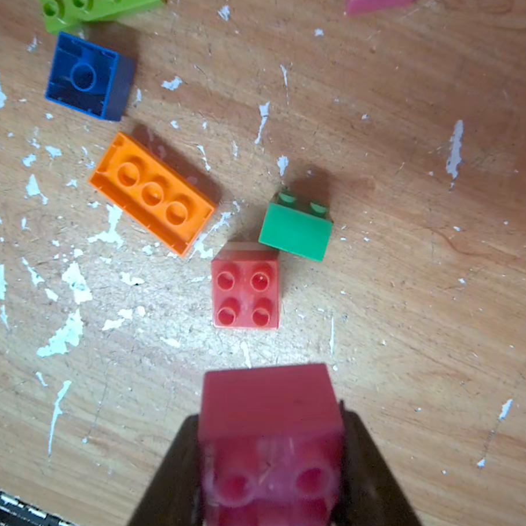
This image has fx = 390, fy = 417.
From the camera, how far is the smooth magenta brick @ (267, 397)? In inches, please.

approximately 3.5 in

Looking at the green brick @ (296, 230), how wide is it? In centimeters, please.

approximately 3.2 cm

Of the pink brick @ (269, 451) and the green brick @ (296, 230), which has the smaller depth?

the pink brick

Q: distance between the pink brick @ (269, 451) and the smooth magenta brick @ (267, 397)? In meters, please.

approximately 0.011 m

